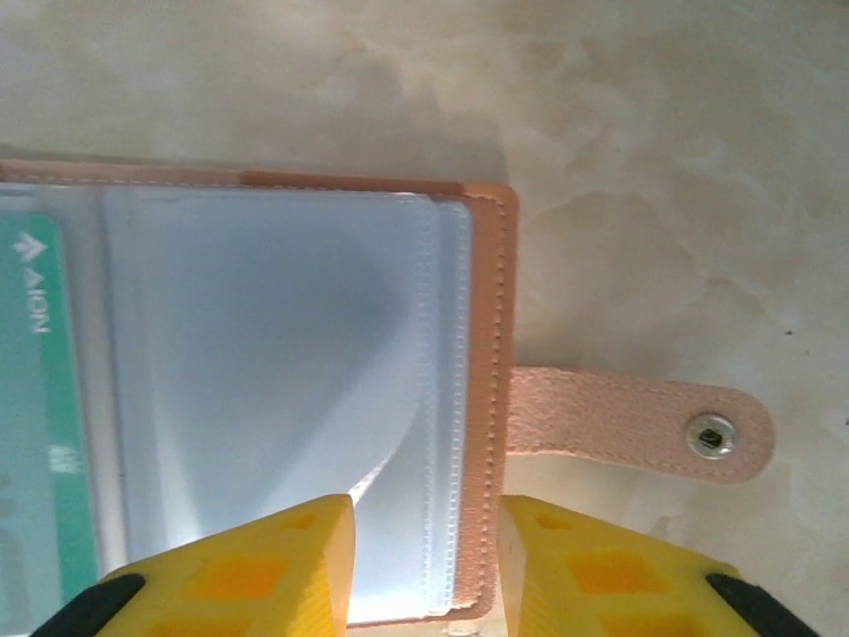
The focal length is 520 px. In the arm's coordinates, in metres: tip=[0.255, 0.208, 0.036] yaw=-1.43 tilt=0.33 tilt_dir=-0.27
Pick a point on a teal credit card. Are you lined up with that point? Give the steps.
Teal credit card: at (40, 398)
Going straight down, the gripper lands at: (411, 459)
Offset right in the image: about -0.074 m
Offset up in the image: about 0.020 m
Image right, in the arm's axes = (cos(yaw), sin(yaw)) = (cos(-1.43), sin(-1.43)) = (0.140, -0.990)
Image up, in the arm's axes = (-sin(yaw), cos(yaw)) = (0.990, 0.140)
Move = offset right * image right + offset up * image up = -0.074 * (0.140, -0.990) + 0.020 * (0.990, 0.140) = (0.009, 0.076) m
New position = tip + move = (0.255, 0.208) + (0.009, 0.076) = (0.264, 0.284) m
Length of the move = sqrt(0.009^2 + 0.076^2) = 0.077 m
Lined up (within 0.02 m)? 0.077 >= 0.02, so no
